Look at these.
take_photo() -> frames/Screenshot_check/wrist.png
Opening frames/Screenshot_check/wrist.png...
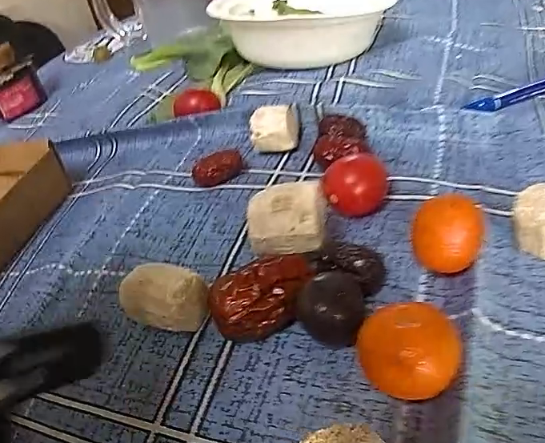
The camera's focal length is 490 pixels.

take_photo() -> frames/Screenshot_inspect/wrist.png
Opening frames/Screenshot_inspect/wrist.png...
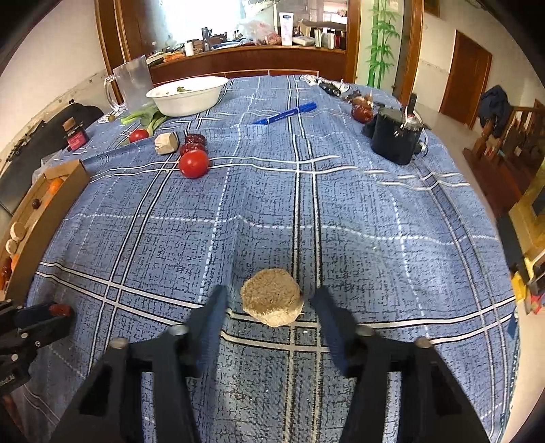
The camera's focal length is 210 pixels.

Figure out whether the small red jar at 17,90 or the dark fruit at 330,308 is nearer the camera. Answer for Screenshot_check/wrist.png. dark fruit
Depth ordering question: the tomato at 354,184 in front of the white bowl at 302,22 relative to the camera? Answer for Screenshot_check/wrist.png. yes
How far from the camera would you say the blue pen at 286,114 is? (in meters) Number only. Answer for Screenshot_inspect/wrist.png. 0.275
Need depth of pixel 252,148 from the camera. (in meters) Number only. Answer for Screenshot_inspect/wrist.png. 0.225
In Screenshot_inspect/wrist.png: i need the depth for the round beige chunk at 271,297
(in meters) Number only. 0.103
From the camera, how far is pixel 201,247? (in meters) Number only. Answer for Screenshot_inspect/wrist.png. 0.150
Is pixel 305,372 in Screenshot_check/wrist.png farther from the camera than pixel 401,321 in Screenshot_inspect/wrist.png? yes
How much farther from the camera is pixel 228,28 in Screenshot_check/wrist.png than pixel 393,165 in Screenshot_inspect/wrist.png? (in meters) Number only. 0.176
